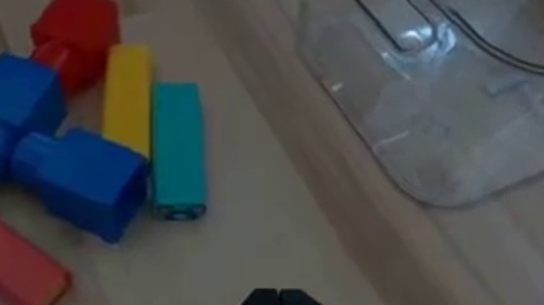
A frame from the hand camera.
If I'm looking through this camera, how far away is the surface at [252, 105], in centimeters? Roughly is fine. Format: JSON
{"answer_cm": 33}

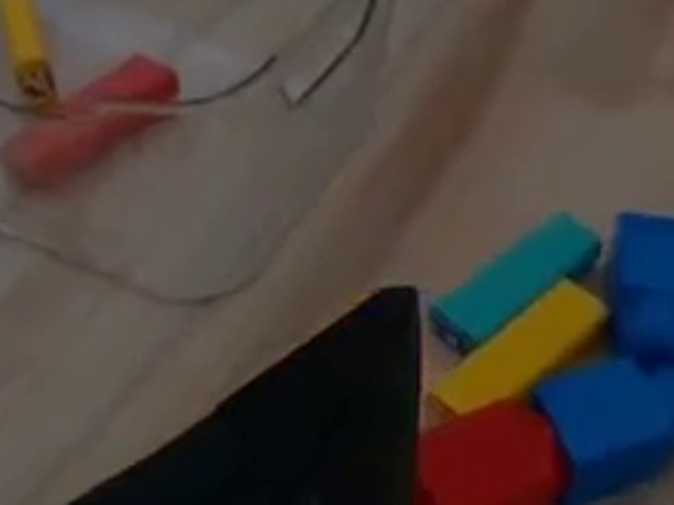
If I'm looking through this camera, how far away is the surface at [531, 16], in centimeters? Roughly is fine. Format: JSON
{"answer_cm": 52}

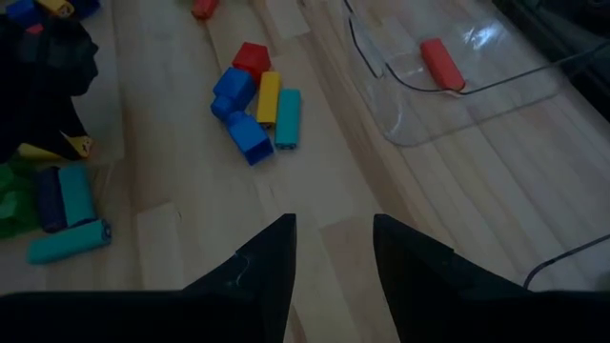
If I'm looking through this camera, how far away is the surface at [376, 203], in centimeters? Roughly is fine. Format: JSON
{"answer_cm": 32}

